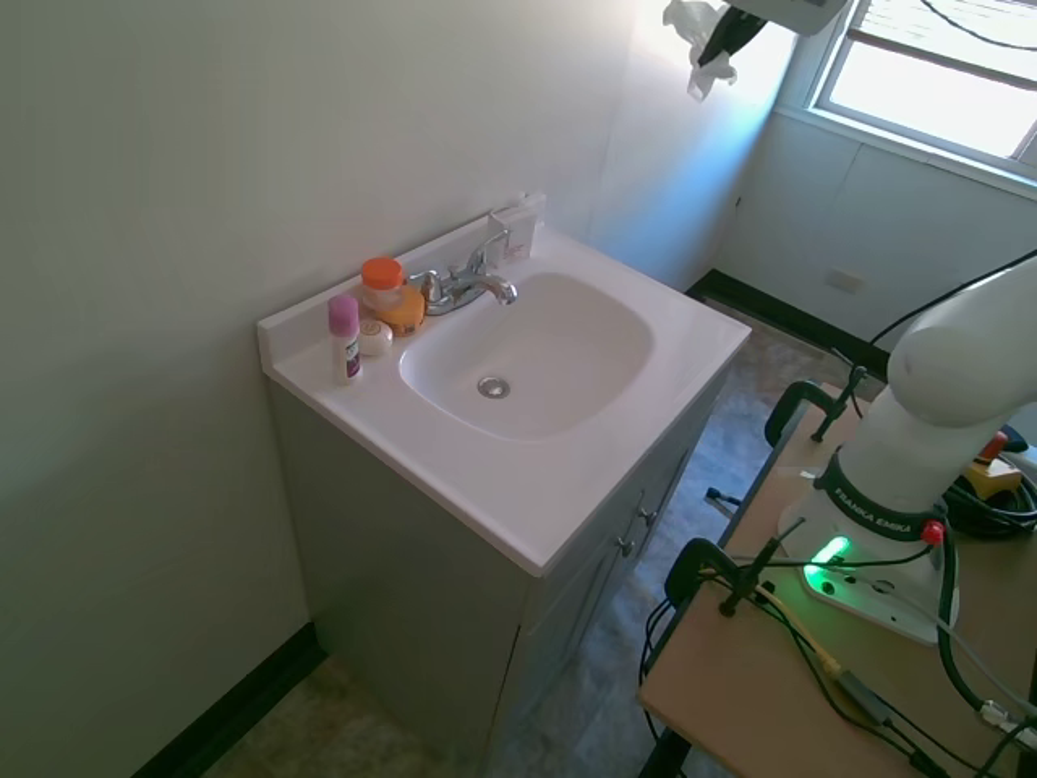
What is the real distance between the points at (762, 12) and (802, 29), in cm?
7.2
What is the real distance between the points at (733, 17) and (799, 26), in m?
0.093
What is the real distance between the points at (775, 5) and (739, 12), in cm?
4.3
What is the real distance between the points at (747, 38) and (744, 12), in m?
0.048
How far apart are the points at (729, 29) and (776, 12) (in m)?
0.058
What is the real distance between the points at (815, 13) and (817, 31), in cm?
2.8
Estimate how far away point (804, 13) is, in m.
0.819
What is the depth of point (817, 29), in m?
0.842
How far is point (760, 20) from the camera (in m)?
0.831
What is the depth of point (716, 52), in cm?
87.2
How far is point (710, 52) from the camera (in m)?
0.878
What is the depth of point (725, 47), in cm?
86.6
